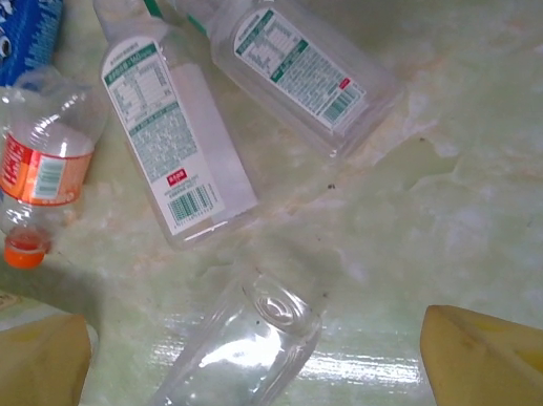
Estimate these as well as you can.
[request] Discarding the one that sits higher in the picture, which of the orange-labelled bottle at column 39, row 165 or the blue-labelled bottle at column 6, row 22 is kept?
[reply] the orange-labelled bottle
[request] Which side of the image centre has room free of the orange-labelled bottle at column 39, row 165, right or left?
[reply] right
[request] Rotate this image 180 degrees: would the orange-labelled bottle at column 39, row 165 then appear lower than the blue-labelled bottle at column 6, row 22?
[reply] no
